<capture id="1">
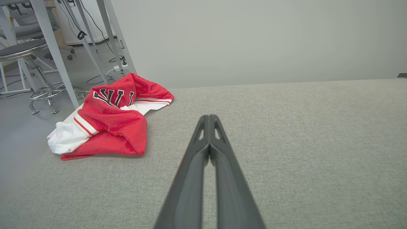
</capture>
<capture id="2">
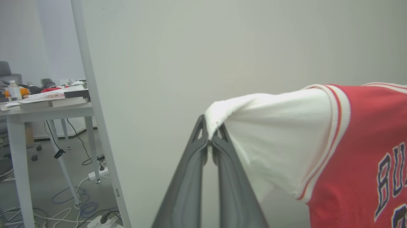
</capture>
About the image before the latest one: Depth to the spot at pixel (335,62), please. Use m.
roughly 0.600 m

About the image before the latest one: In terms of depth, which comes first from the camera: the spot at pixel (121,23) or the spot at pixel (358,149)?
the spot at pixel (358,149)

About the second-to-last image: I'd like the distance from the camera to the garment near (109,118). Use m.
roughly 0.295 m

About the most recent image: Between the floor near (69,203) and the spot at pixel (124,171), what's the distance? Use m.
roughly 1.006 m

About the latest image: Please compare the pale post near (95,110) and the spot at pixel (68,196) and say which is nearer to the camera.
the pale post near (95,110)

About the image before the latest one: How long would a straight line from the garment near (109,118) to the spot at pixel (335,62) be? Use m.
roughly 0.796 m

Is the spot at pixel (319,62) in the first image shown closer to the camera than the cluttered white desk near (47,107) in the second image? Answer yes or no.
no

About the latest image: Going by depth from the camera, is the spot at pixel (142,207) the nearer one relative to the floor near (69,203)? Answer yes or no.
yes

